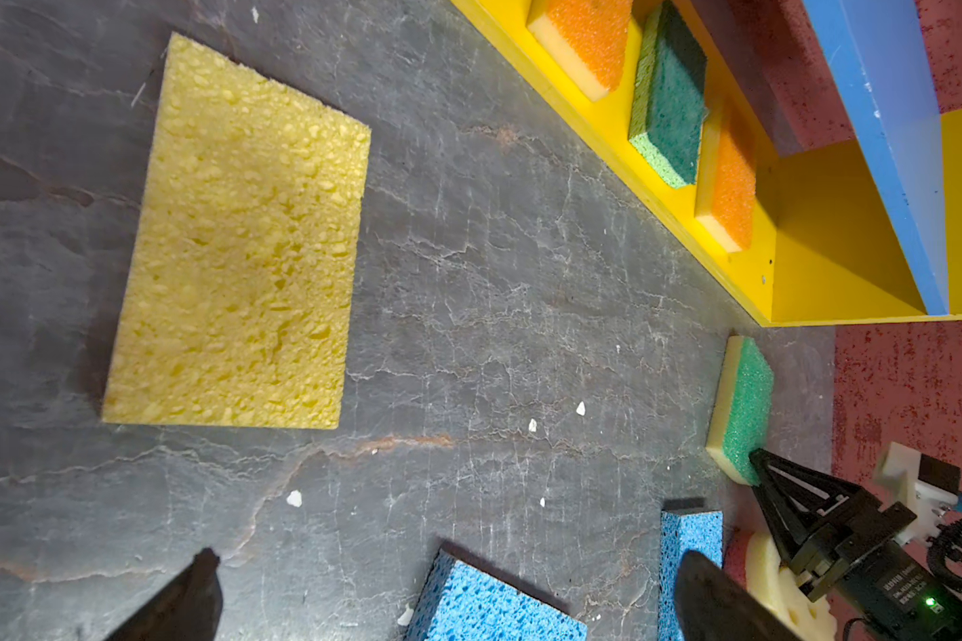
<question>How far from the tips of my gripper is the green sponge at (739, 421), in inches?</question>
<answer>16.9 in</answer>
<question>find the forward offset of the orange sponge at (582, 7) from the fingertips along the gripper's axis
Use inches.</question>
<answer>10.1 in</answer>
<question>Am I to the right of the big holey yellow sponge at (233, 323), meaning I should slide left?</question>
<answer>yes</answer>
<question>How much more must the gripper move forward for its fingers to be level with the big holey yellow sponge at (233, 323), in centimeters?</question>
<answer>8.0 cm</answer>
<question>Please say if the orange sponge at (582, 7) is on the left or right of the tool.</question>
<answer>right</answer>
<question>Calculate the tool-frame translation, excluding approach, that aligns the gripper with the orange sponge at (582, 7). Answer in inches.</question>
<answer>right: 3.3 in, up: 4.7 in</answer>
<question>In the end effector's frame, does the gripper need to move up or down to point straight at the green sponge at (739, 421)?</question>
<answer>down</answer>
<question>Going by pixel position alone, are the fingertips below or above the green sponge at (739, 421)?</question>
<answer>below</answer>
